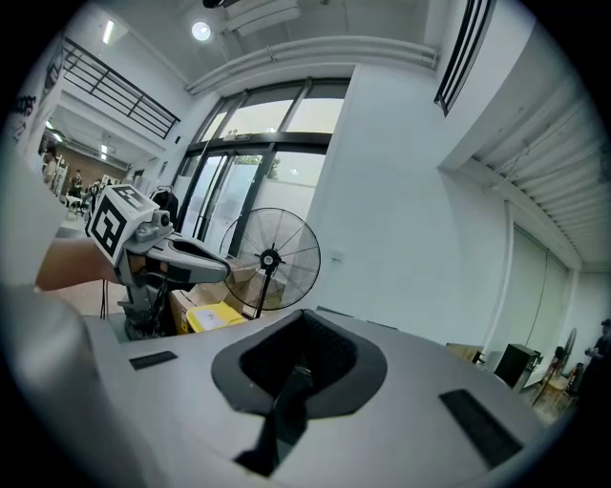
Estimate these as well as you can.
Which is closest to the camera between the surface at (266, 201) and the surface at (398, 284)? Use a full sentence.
In the depth comparison of the surface at (266, 201) and the surface at (398, 284), the closer one is the surface at (398, 284).
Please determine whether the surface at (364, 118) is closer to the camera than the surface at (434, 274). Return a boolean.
False
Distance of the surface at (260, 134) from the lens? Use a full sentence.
Measured from the camera, the surface at (260, 134) is 2.01 metres away.
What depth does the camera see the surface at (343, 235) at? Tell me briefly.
The depth at the surface at (343, 235) is 1.27 metres.
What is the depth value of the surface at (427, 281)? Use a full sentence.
The z-distance from the camera to the surface at (427, 281) is 1.04 metres.
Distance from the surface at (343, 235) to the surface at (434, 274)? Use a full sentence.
The straight-line distance between the surface at (434, 274) and the surface at (343, 235) is 0.93 metres.
